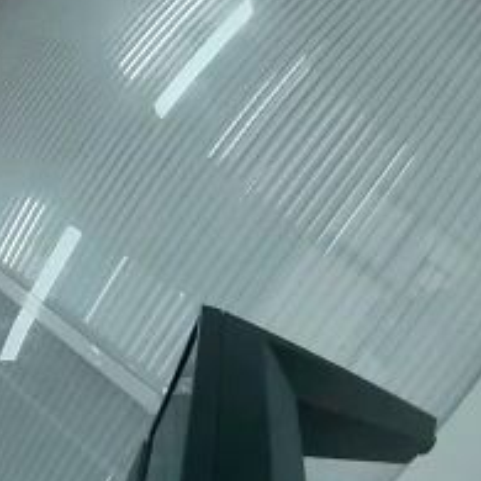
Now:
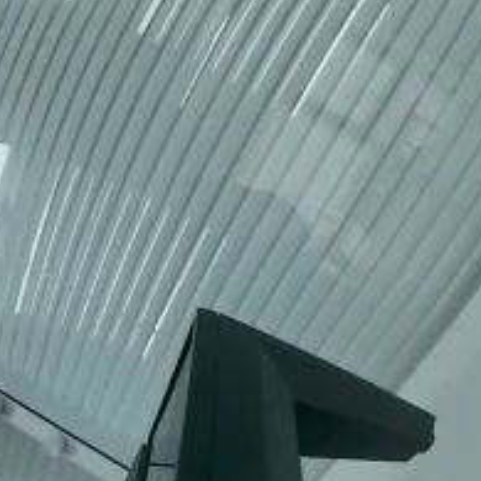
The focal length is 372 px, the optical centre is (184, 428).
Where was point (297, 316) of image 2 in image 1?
hidden
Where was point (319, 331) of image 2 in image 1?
hidden
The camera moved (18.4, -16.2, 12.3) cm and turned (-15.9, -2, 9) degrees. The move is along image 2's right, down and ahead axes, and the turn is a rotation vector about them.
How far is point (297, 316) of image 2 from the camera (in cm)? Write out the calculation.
In image 1: hidden, so can't triangulate
Depth ≈ 32.8 cm
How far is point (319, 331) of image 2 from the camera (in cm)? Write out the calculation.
In image 1: hidden, so can't triangulate
Depth ≈ 32.8 cm
